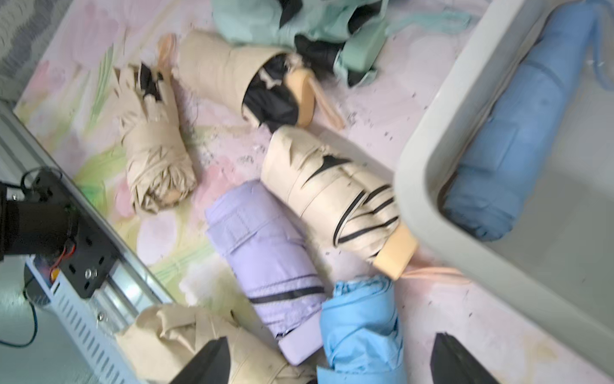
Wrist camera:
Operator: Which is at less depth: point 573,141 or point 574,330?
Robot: Point 574,330.
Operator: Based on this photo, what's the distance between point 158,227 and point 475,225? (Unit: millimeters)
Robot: About 345 mm.
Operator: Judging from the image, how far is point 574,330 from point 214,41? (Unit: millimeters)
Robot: About 339 mm.
